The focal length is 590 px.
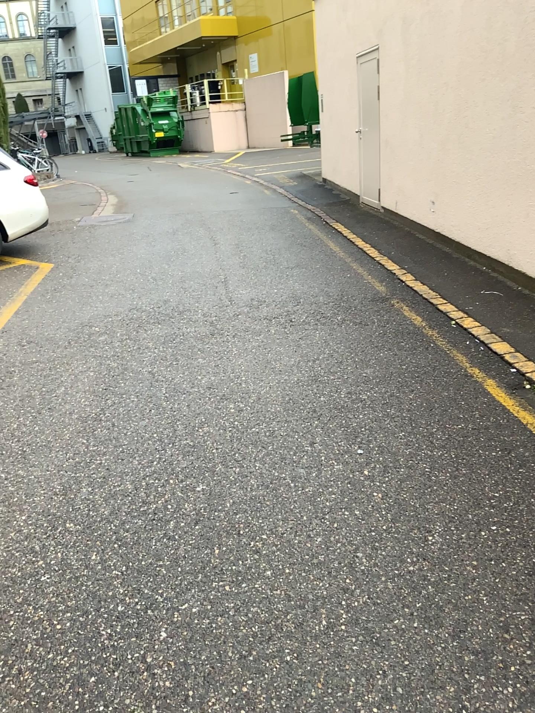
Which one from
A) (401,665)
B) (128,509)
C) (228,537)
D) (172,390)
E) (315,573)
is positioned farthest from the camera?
(172,390)

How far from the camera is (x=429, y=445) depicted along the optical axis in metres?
2.88

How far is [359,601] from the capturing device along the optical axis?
1990 millimetres

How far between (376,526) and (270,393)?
1278 mm

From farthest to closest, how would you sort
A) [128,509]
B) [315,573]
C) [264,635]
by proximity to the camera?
1. [128,509]
2. [315,573]
3. [264,635]

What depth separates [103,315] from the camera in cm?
478

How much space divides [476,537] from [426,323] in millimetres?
2357

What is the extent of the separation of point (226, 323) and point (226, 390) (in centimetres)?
112

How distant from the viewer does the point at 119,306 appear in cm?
494

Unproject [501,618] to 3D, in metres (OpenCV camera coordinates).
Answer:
(0.75, 0.87, 1.90)

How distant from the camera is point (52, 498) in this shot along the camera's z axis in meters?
2.62

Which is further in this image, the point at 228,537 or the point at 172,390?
the point at 172,390

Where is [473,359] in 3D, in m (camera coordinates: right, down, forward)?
(1.32, 0.07, 3.78)

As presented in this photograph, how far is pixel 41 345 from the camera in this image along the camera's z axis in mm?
4273

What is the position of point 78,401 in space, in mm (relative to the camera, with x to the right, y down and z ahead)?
(-1103, 307, 3473)

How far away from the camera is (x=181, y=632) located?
191 cm

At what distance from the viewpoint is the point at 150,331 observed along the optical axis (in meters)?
4.45

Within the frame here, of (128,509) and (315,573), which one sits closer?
(315,573)

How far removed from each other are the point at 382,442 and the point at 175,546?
1157mm

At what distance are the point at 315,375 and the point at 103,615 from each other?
200 cm

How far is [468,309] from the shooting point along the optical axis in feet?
15.0

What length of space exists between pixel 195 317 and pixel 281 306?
71 cm

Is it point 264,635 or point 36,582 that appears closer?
point 264,635
